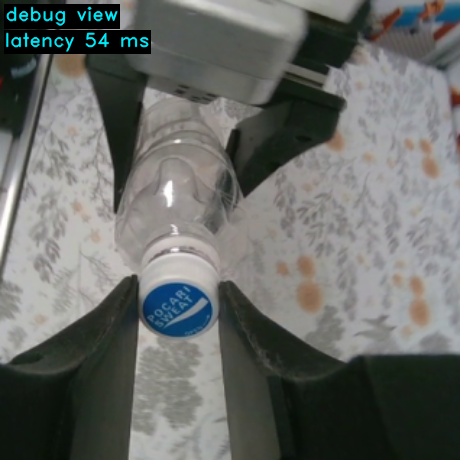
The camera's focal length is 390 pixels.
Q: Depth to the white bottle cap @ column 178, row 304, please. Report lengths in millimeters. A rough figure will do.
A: About 137 mm.
